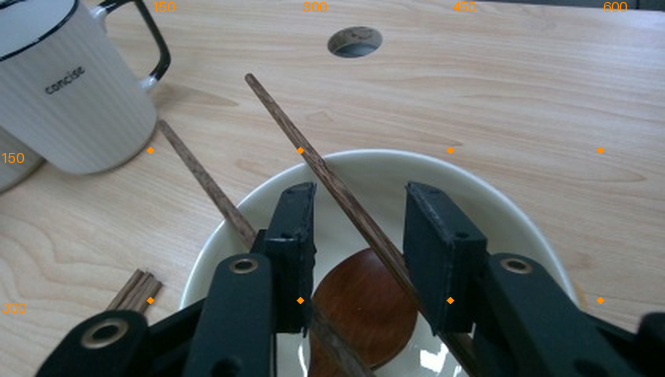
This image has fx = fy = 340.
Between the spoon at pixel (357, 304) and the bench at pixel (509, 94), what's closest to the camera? the spoon
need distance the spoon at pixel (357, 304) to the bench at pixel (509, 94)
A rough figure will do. about 19 cm
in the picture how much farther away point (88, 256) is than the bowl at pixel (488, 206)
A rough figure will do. about 9 cm
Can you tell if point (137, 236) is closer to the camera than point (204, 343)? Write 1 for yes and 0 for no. 0
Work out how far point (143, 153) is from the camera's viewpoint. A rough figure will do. about 26 cm
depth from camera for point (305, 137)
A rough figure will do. about 25 cm
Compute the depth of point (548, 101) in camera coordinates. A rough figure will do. about 23 cm
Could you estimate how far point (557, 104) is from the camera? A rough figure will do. about 23 cm
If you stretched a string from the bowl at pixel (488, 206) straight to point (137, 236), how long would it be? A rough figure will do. about 21 cm
